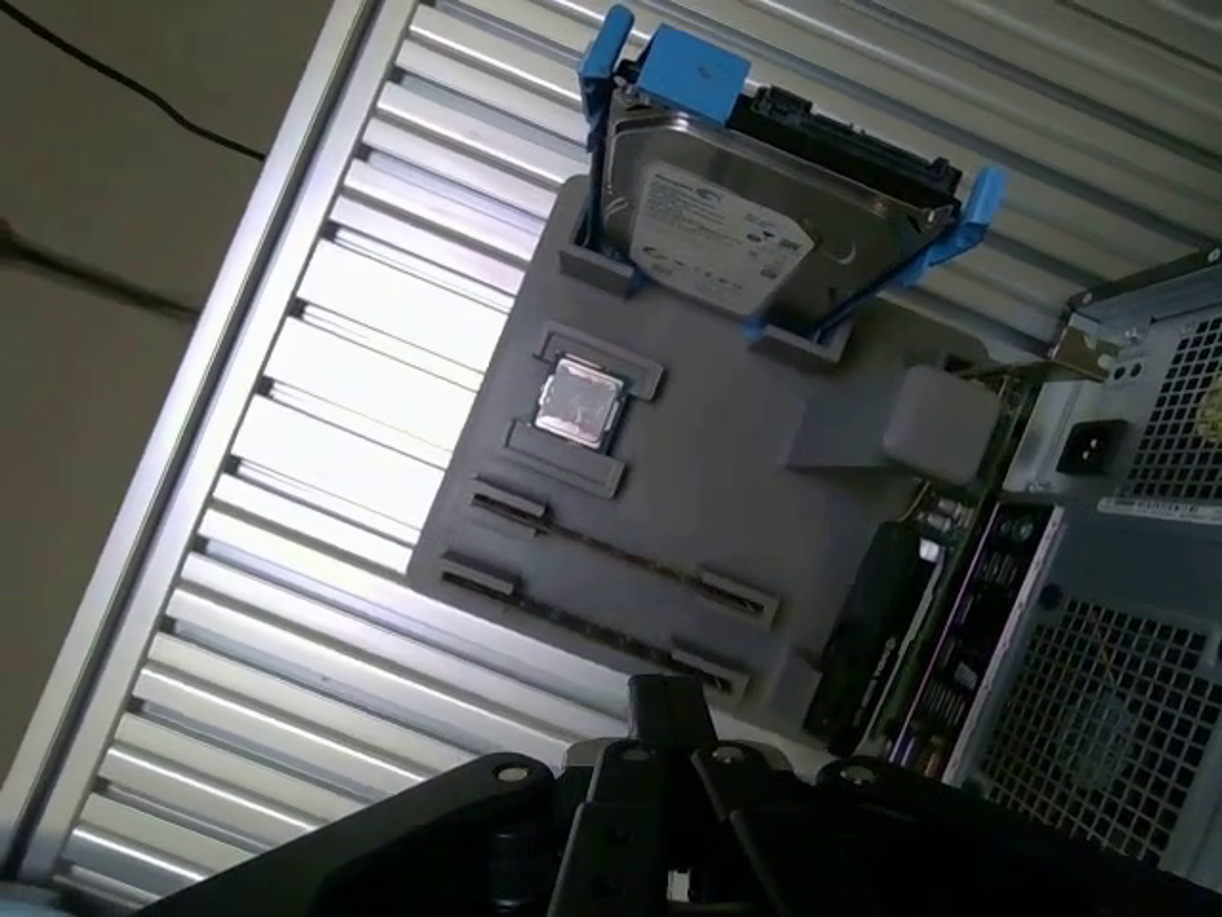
Depth reading at the square silver processor chip @ (579, 396)?
Answer: approximately 33.3 centimeters
teleop here, will the square silver processor chip @ (579, 396) fit between the pads at 8 centimeters open?
Answer: yes
